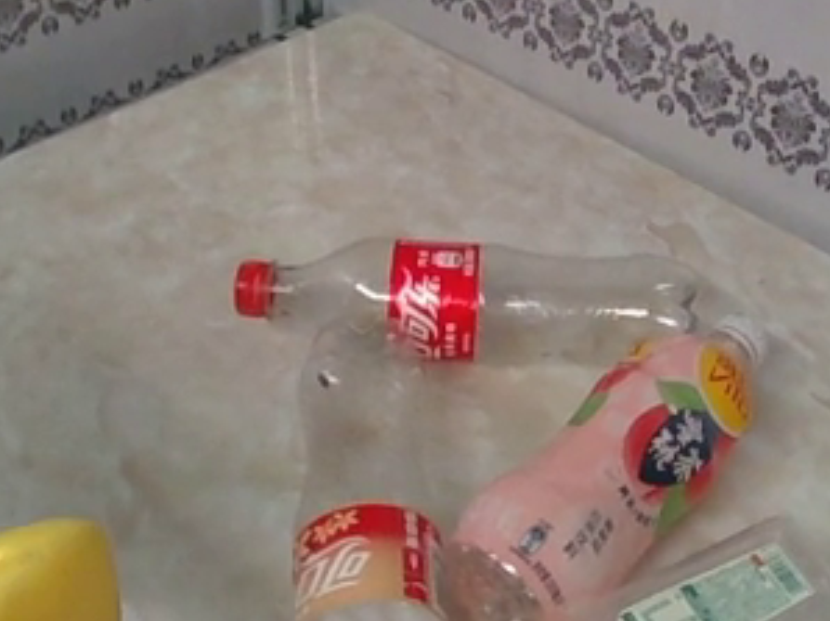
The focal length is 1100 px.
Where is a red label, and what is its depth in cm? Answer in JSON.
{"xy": [435, 279], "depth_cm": 55.9}
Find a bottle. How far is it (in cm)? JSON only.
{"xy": [555, 536], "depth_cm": 43.1}
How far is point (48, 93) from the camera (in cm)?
81.7
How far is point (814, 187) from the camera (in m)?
0.686
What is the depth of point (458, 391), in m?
0.578
